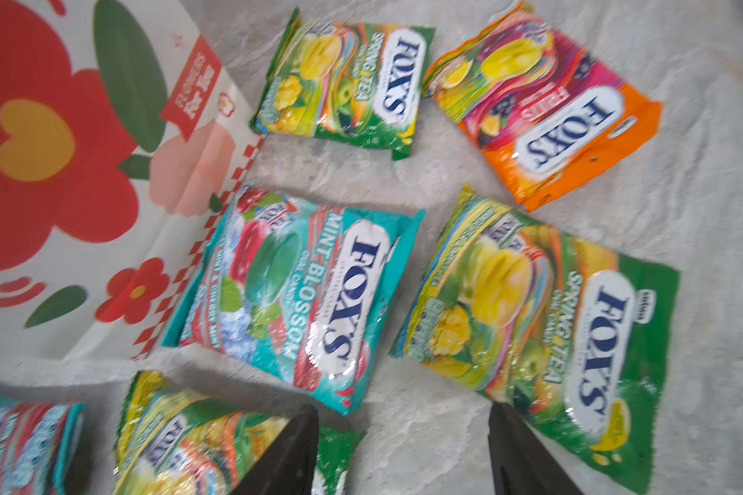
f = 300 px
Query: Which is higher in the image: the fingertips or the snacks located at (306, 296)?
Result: the snacks located at (306, 296)
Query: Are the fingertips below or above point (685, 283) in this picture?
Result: below
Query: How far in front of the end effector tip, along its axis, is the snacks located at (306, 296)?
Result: 10 cm
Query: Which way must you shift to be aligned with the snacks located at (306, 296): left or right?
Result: left
